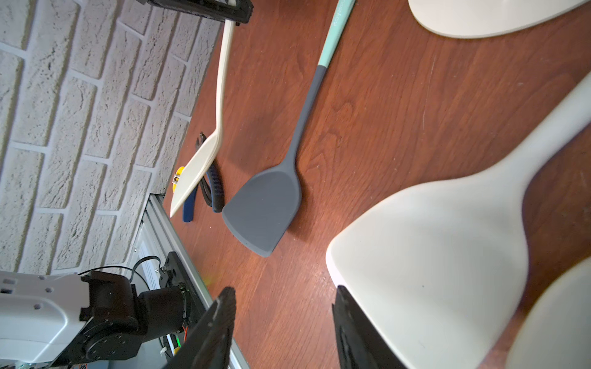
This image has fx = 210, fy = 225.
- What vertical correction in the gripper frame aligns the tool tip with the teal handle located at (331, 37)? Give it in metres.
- Go 0.118 m up.
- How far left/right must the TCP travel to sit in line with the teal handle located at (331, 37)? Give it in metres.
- Roughly 0.049 m right.
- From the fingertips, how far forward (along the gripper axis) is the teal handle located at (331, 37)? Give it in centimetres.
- 20.8 cm ahead.
